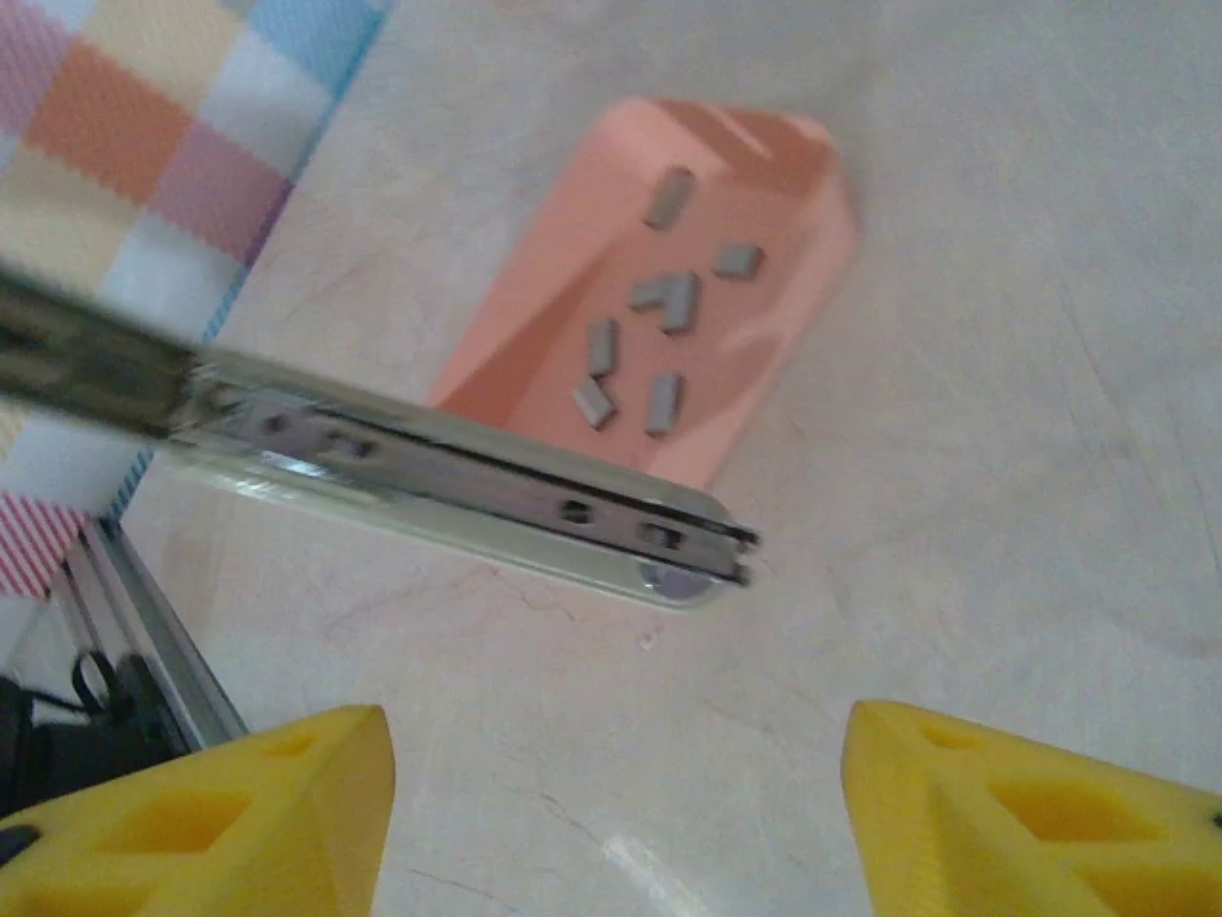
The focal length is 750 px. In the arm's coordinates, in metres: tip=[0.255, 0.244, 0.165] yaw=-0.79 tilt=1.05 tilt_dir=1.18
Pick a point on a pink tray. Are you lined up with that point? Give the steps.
Pink tray: at (770, 180)
Where the gripper would land if lowered straight down: (925, 793)
Error right in the picture ≈ -0.014 m
Error up in the picture ≈ 0.228 m
Picture right, in the arm's axes = (cos(yaw), sin(yaw)) = (cos(-0.79), sin(-0.79)) = (0.704, -0.710)
Picture up, in the arm's axes = (-sin(yaw), cos(yaw)) = (0.710, 0.704)
Move = error right * picture right + error up * picture up = -0.014 * (0.704, -0.710) + 0.228 * (0.710, 0.704) = (0.152, 0.170) m
Goal = tip + move = (0.255, 0.244) + (0.152, 0.170) = (0.407, 0.414) m
Length of the move = sqrt(0.152^2 + 0.170^2) = 0.228 m
Lined up (within 0.02 m)? 0.228 >= 0.02, so no
